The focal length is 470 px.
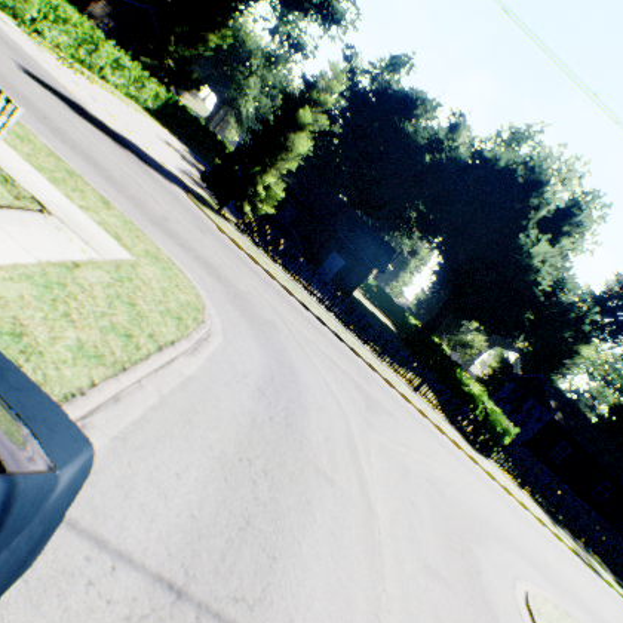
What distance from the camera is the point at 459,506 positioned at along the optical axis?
12.7m

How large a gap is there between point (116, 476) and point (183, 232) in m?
11.2

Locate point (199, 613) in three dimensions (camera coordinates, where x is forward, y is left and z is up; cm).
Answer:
(399, 93, -254)

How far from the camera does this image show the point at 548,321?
4234 cm

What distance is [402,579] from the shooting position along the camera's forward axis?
7.05 m

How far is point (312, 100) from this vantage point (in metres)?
22.7

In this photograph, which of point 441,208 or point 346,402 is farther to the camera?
point 441,208

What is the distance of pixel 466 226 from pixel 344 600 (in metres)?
37.4

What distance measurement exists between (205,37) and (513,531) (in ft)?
159

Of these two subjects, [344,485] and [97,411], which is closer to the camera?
[97,411]

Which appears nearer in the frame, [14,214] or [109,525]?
[109,525]

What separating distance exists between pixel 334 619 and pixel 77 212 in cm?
810

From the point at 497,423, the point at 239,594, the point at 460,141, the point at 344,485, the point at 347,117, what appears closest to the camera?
the point at 239,594

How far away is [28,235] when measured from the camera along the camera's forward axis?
705 cm

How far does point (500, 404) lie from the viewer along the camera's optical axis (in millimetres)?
45591

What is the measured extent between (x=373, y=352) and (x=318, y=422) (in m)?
14.4

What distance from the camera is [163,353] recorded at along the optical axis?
710 centimetres

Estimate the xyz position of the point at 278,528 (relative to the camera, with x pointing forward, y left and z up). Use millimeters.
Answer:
(5790, 391, -2660)

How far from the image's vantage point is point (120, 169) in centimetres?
1540

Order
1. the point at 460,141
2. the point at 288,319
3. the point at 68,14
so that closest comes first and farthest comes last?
the point at 288,319 → the point at 68,14 → the point at 460,141

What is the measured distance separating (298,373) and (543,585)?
8974mm

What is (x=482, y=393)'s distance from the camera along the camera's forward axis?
27877 millimetres

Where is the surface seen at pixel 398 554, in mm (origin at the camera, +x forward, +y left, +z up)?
(7633, -1438, -3960)
